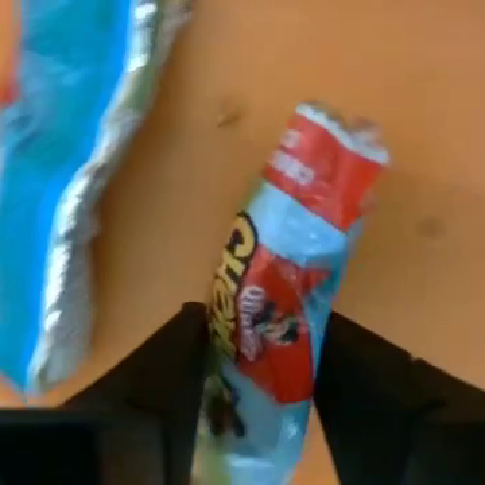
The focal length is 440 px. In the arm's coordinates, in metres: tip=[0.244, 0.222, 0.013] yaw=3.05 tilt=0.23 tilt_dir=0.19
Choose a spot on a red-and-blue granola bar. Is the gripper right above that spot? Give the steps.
Red-and-blue granola bar: at (298, 256)
Going straight down, the gripper lands at: (254, 319)
Gap right in the picture ~ 0.010 m
Gap up in the picture ~ 0.027 m
Picture right, in the arm's axes = (cos(yaw), sin(yaw)) = (cos(3.05), sin(3.05)) = (-0.996, 0.091)
Picture up, in the arm's axes = (-sin(yaw), cos(yaw)) = (-0.091, -0.996)
Move = gap right * picture right + gap up * picture up = 0.010 * (-0.996, 0.091) + 0.027 * (-0.091, -0.996) = (-0.012, -0.026) m
Goal = tip + move = (0.244, 0.222) + (-0.012, -0.026) = (0.232, 0.196) m
Length of the move = sqrt((-0.012)**2 + (-0.026)**2) = 0.029 m
Lined up (within 0.02 m)? 0.029 >= 0.02, so no
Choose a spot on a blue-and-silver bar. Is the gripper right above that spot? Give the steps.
Blue-and-silver bar: at (54, 175)
Going straight down, the gripper lands at: (254, 319)
Gap right in the picture ~ -0.045 m
Gap up in the picture ~ 0.036 m
Picture right, in the arm's axes = (cos(yaw), sin(yaw)) = (cos(3.05), sin(3.05)) = (-0.996, 0.091)
Picture up, in the arm's axes = (-sin(yaw), cos(yaw)) = (-0.091, -0.996)
Move = gap right * picture right + gap up * picture up = -0.045 * (-0.996, 0.091) + 0.036 * (-0.091, -0.996) = (0.042, -0.040) m
Goal = tip + move = (0.244, 0.222) + (0.042, -0.040) = (0.286, 0.182) m
Length of the move = sqrt(0.042**2 + (-0.040)**2) = 0.058 m
Lined up (within 0.02 m)? 0.058 >= 0.02, so no
